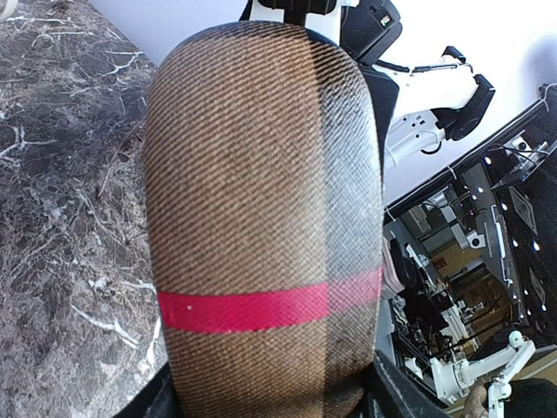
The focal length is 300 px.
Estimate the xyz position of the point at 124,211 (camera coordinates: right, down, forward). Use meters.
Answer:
(-0.165, 0.001, 0.310)

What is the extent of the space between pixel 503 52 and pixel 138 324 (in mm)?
857

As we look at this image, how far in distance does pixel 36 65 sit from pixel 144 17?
38.0 cm

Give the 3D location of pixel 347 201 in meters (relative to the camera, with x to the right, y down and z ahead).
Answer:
(0.017, -0.002, 0.066)

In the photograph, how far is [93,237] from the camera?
0.850ft

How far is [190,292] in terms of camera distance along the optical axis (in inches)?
2.42

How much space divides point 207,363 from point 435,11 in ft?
2.366

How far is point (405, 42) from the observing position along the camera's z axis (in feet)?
1.731

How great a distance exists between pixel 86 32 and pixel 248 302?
0.594 metres

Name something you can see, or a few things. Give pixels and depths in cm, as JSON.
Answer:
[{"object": "case", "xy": [261, 218], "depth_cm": 6.0}]

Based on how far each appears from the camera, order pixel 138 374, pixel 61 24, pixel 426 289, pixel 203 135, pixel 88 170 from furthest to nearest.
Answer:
1. pixel 426 289
2. pixel 61 24
3. pixel 88 170
4. pixel 138 374
5. pixel 203 135

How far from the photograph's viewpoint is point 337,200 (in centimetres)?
6.4

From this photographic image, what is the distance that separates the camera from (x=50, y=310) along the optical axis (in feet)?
0.615

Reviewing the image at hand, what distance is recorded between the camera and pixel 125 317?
9.52 inches

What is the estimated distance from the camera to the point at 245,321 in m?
0.062

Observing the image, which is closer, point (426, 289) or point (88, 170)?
point (88, 170)

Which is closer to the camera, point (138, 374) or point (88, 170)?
point (138, 374)

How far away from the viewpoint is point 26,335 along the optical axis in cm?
15.9
